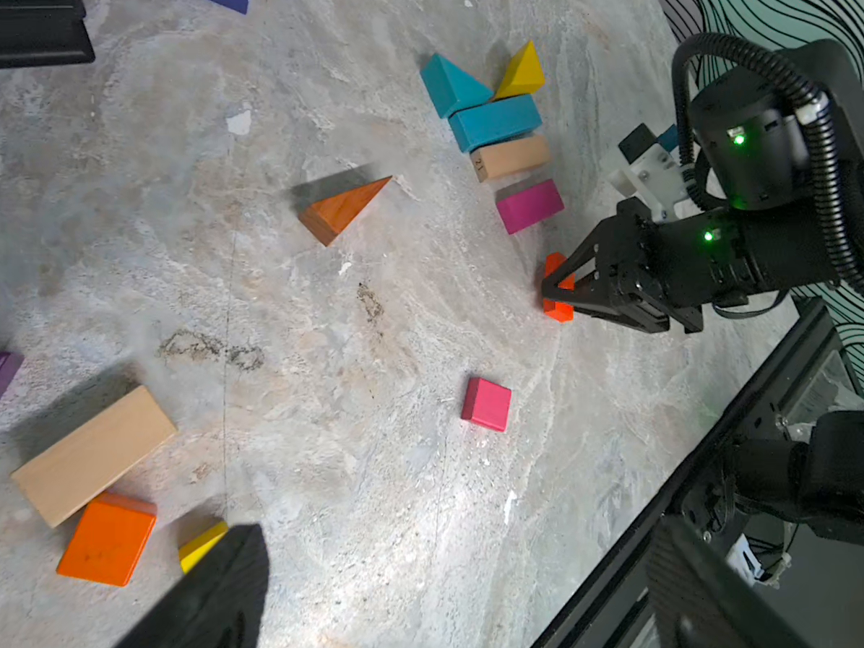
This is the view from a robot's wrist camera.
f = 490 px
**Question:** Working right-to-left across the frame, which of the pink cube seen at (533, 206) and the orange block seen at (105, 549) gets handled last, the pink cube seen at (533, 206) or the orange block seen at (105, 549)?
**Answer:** the orange block

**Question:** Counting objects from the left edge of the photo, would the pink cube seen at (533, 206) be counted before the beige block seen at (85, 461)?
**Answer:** no

